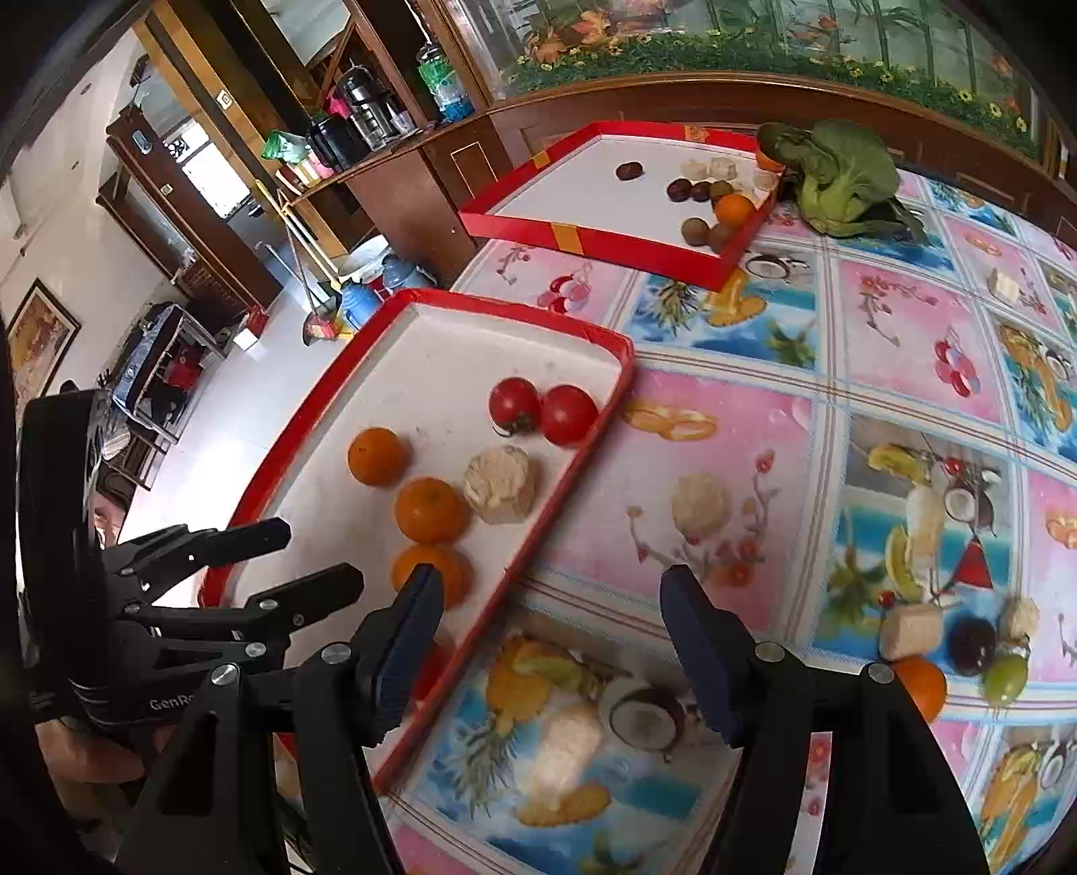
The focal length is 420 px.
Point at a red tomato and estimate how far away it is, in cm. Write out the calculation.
Location: (570, 411)
Edge pixels: (549, 441), (582, 389)
Size in the image = √((582 − 549)² + (441 − 389)²) = 62 px
Actual size ≈ 3.1 cm
Depth = focal length × actual size ÷ size in the image = 420 × 3.1 ÷ 62 = 21.0 cm
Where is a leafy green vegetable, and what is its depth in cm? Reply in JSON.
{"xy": [847, 174], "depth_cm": 19.4}
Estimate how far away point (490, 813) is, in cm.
14.7
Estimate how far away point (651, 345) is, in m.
0.248
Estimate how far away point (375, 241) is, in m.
1.584
